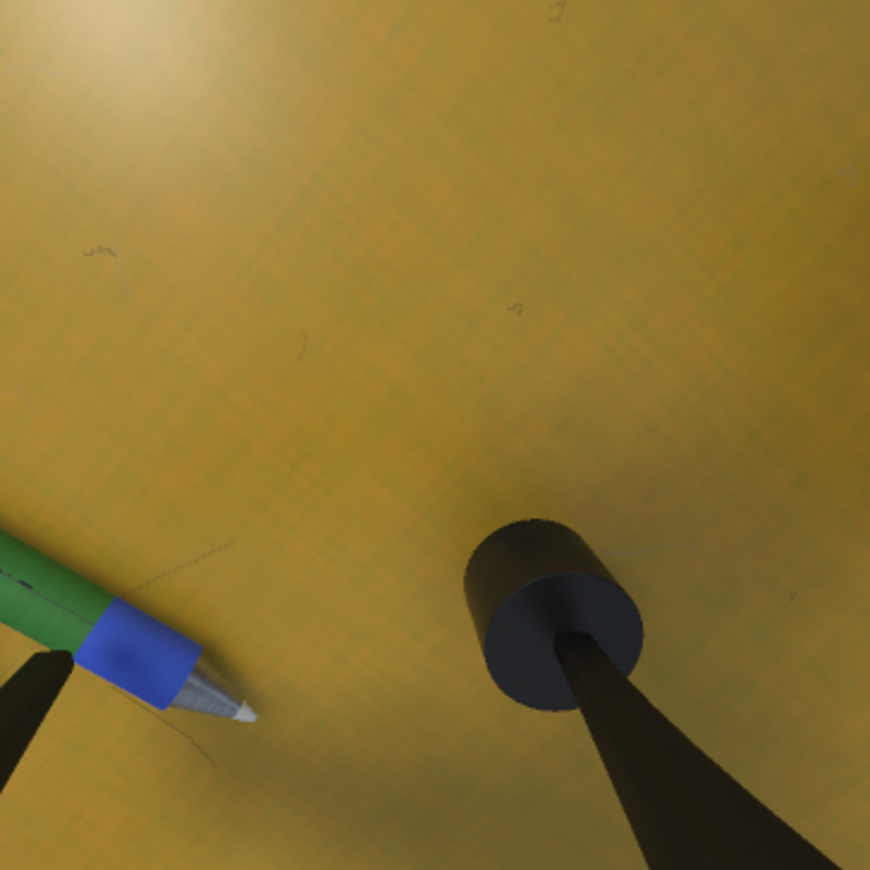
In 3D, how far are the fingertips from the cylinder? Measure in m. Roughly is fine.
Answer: 0.04
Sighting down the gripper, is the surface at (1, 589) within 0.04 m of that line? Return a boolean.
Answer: false
